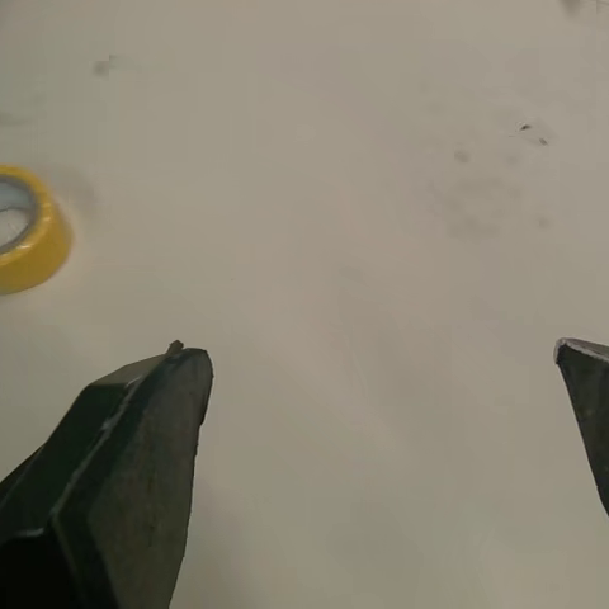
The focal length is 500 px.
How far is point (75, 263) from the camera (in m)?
0.208
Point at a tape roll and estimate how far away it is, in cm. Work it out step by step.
Location: (6, 229)
Edges: (8, 166), (8, 292)
Span in the image = 292 - 166 = 126 px
Physical span: about 4.8 cm
Depth = focal length * physical span / span in the image = 500 * 4.8 / 126 = 19.0 cm
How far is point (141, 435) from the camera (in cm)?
6.7
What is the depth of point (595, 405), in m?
0.088
